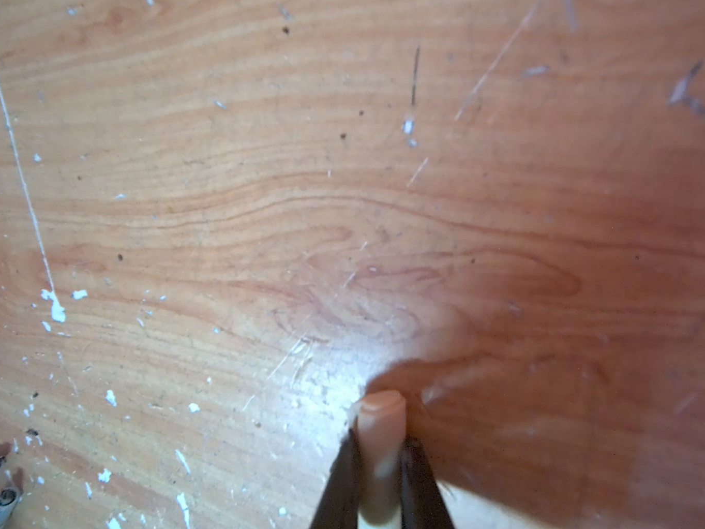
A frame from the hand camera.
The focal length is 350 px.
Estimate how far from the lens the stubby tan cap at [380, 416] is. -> roughly 8.8 centimeters
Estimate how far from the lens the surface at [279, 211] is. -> roughly 10.1 centimeters
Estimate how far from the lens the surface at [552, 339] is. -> roughly 7.5 centimeters
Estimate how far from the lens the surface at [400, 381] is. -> roughly 9.4 centimeters
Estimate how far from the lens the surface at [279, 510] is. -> roughly 12.6 centimeters
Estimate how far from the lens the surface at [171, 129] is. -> roughly 11.3 centimeters
